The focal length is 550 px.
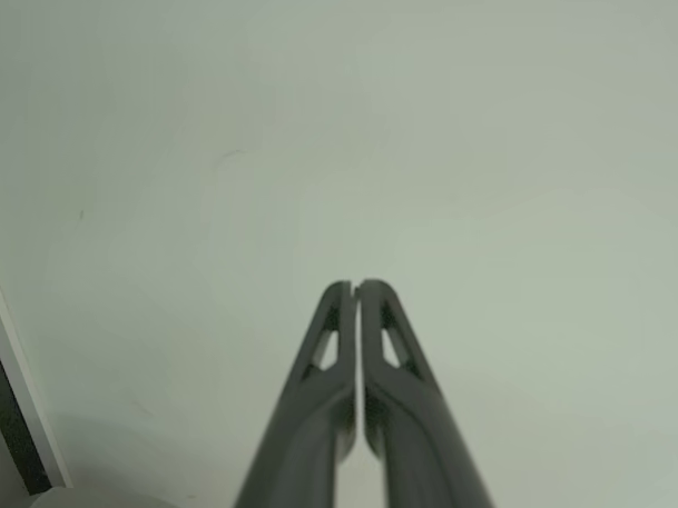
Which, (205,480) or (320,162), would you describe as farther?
(205,480)

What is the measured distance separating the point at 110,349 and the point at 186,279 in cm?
15.4

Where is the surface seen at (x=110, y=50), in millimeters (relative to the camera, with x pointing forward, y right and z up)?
(533, -224, 201)

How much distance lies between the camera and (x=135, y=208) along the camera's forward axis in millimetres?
609

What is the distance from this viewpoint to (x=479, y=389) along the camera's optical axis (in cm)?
71.5

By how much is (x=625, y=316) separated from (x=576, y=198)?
177mm

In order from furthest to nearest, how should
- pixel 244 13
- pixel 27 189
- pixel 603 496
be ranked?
pixel 603 496, pixel 27 189, pixel 244 13

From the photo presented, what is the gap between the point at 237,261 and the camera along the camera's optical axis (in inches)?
25.04

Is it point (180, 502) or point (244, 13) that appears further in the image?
point (180, 502)

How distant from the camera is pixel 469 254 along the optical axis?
2.050 feet

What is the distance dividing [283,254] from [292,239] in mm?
22

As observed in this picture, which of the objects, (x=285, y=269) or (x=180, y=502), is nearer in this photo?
(x=285, y=269)

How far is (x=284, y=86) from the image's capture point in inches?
21.41

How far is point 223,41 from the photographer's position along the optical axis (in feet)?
1.727

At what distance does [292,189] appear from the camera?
1.948 feet

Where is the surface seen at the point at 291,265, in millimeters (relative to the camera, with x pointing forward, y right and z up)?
(637, -55, -13)

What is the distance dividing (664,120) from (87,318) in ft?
2.283

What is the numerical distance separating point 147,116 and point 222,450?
0.477m

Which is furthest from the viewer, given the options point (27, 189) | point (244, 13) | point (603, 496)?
point (603, 496)

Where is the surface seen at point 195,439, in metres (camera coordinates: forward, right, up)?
(0.770, -0.203, -0.263)

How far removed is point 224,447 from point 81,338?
24.9 cm

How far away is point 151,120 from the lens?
563mm

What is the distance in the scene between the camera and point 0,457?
765 mm
